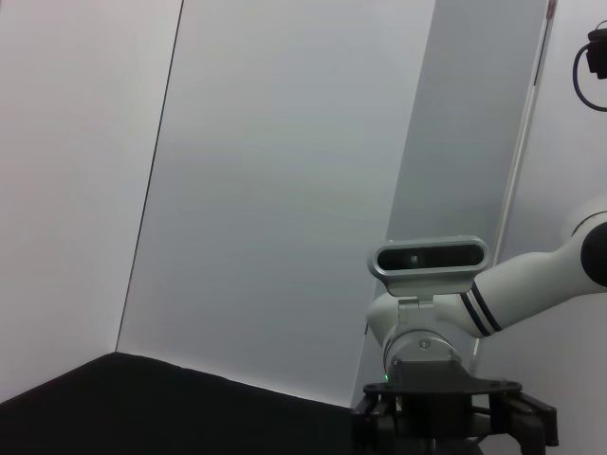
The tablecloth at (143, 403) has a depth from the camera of 0.759 m.
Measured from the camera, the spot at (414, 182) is 1.339 m away.
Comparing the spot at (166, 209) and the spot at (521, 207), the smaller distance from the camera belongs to the spot at (166, 209).
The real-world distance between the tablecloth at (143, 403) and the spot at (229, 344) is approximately 0.177 m.
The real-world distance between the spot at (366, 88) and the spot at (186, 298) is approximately 0.424 m.
